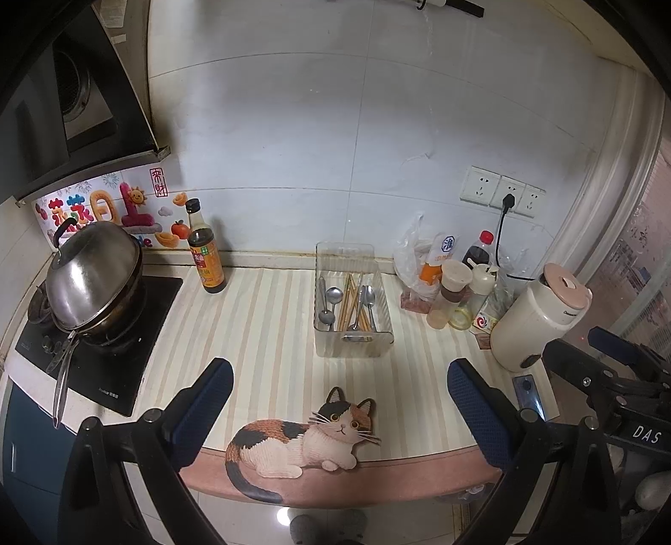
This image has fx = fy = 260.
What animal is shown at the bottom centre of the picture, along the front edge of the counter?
It is a cat with white, orange and black patches.
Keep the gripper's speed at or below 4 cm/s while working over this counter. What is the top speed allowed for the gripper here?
The gripper may move at up to 4 cm/s.
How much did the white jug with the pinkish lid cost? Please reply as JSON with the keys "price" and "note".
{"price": null, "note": "The photo can't show what the jug cost."}
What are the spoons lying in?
The spoons are in a clear plastic tray on the counter.
Which of these two is further from the camera: the spot at (449, 116), the sauce bottle at (205, 250)? Use a full sentence.
Between the spot at (449, 116) and the sauce bottle at (205, 250), the more distant from the lens is the sauce bottle at (205, 250).
